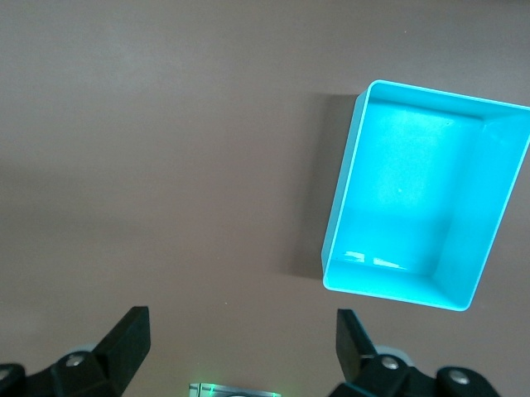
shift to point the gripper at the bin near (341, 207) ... Right by 5 inches, then up by 0 inches.
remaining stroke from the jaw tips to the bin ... 13 inches.
